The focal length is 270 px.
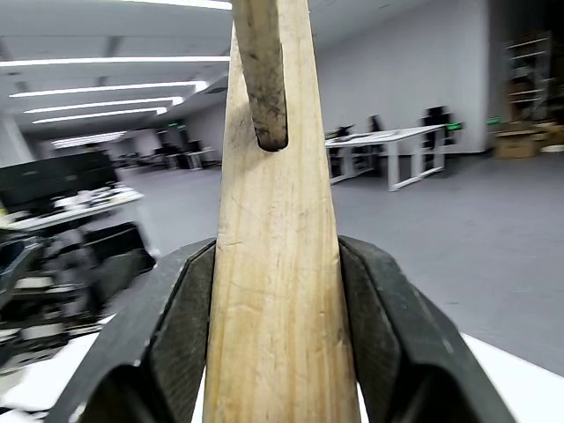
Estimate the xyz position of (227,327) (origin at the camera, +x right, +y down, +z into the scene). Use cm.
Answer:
(-1.5, 2.8, 7.6)

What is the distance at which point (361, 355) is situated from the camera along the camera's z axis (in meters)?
0.068

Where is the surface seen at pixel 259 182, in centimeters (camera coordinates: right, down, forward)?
(-0.7, -1.6, 9.3)

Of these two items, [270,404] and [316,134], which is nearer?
[270,404]

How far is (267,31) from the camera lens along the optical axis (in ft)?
0.227

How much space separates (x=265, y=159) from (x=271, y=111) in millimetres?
16

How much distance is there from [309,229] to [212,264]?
0.108 ft

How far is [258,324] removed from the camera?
7.6cm

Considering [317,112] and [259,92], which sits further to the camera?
[317,112]

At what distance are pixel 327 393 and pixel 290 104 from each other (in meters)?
0.098

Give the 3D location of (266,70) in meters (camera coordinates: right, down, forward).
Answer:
(-0.004, -0.045, 0.076)

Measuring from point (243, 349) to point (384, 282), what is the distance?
0.042 m

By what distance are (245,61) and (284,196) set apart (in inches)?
1.60

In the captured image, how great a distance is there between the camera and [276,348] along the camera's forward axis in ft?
0.239

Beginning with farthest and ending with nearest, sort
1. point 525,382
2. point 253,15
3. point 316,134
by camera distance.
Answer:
point 525,382
point 316,134
point 253,15

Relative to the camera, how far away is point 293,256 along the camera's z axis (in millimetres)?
83

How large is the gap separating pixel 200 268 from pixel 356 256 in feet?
0.148

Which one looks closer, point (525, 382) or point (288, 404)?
point (288, 404)

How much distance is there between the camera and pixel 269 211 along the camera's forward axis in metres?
0.089

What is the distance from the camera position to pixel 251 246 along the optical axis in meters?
0.085

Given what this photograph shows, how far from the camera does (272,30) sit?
70 millimetres

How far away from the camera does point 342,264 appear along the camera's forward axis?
83mm

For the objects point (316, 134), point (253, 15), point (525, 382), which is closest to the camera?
point (253, 15)
